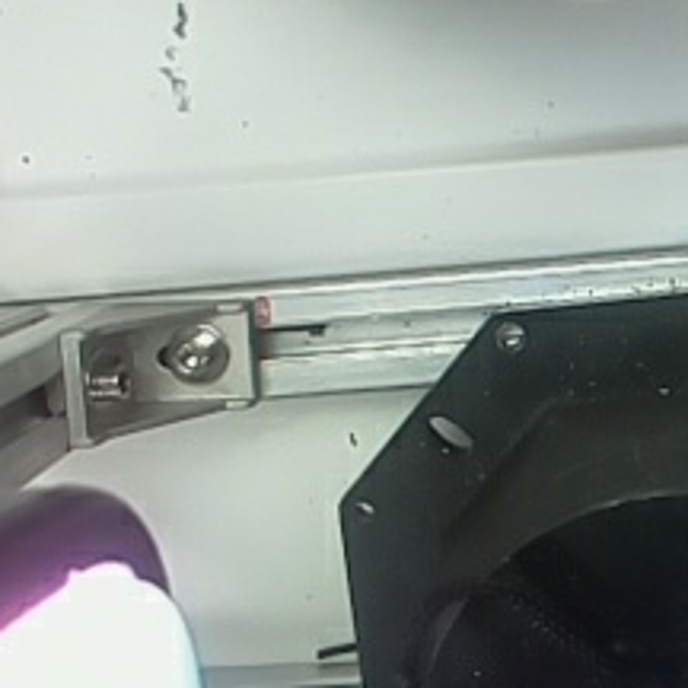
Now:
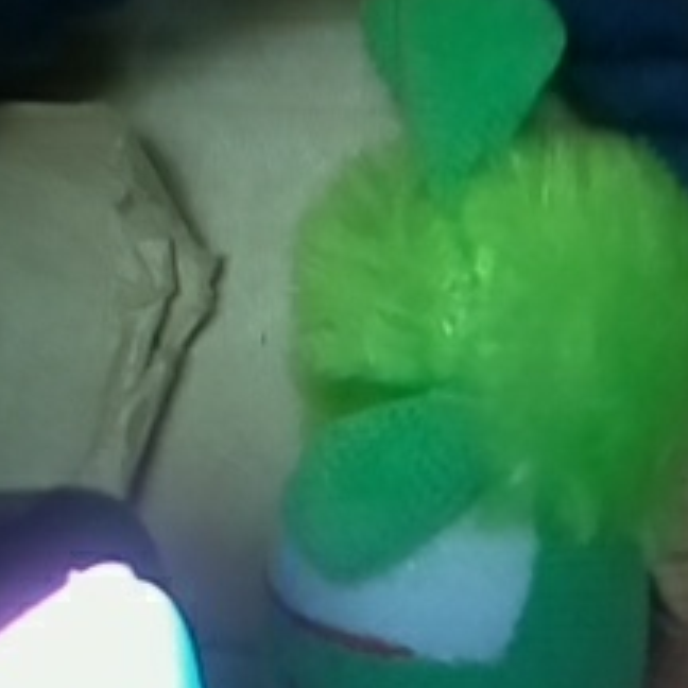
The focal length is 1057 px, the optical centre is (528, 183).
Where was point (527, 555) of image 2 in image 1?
out of view
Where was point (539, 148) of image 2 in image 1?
out of view
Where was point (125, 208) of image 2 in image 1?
out of view
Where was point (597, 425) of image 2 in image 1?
out of view
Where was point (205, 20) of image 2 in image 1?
out of view
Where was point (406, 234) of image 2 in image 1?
out of view
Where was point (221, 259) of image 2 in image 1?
out of view
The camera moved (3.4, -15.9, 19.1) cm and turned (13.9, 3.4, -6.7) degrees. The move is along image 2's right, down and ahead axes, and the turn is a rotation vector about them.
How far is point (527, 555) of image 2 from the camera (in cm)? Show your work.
In image 1: out of view, so can't triangulate
Depth: about 8.3 cm
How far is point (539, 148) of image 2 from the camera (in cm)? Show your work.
In image 1: out of view, so can't triangulate
Depth: about 9.2 cm
